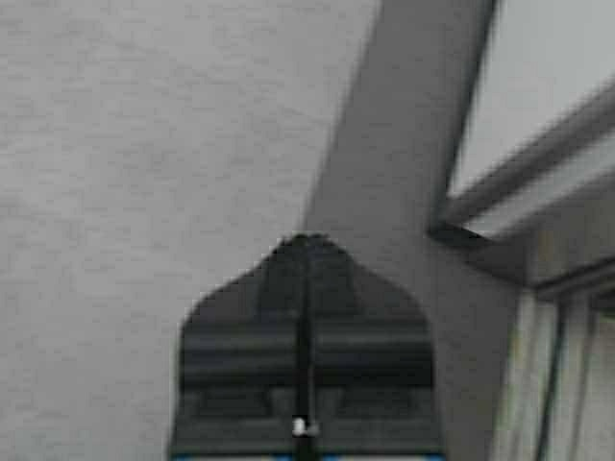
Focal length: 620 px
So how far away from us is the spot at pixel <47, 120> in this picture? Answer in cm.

96

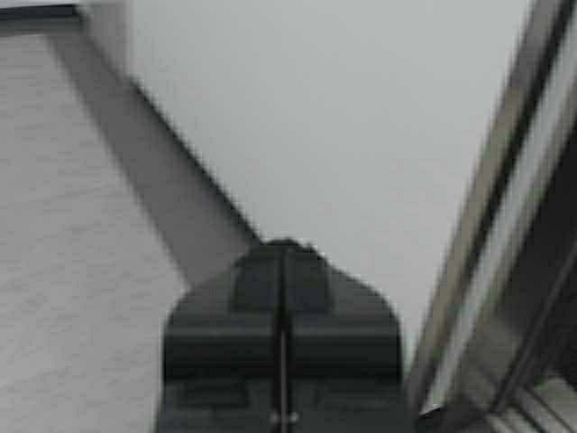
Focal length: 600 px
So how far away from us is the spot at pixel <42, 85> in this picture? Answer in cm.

225

